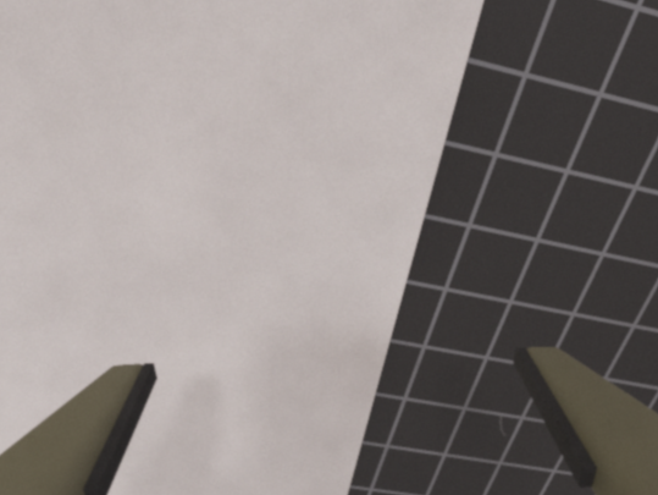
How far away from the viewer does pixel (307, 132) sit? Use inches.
5

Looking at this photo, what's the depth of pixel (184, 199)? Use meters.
0.14

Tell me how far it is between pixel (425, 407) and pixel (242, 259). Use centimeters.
9

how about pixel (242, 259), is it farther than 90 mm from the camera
yes

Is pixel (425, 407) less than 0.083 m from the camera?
no

